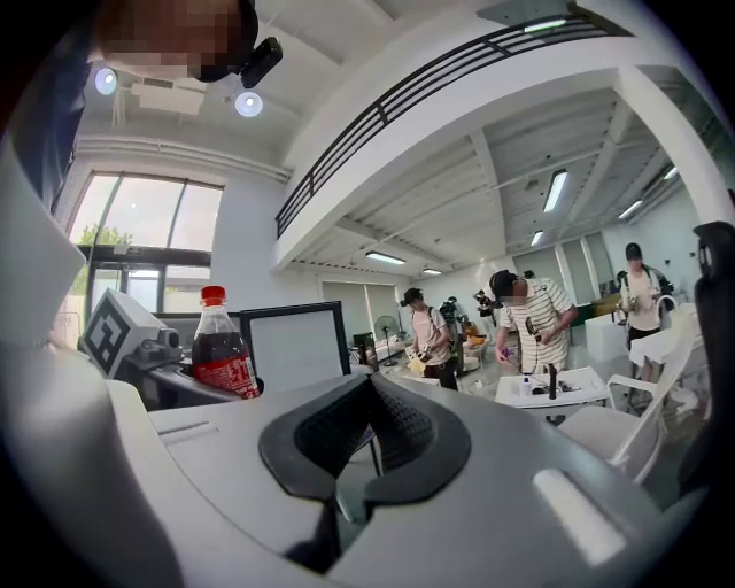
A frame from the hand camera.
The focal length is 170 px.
Input: Is pixel [442, 278] at less than 30 feet from the camera? Write 1 for yes and 0 for no.
Output: 1
Input: Camera distance of pixel [309, 262] (feet)? Just the number.
Output: 13.0
Input: Along the viewing direction, how far away is pixel [397, 153] (feet)? Just the number.
Output: 4.1
Input: Judging from the image, how far is pixel [442, 278] from pixel [457, 195] (feet)? Just the number.
Output: 11.0
